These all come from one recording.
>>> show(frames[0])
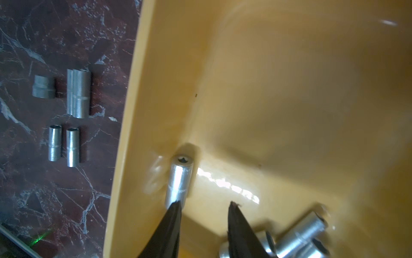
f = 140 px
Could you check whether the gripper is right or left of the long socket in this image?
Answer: right
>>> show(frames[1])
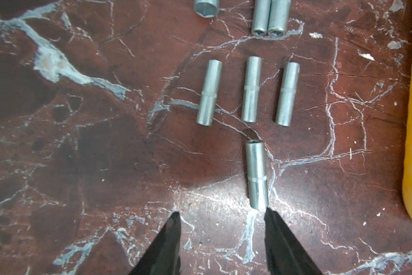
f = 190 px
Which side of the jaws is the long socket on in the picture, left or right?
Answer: right
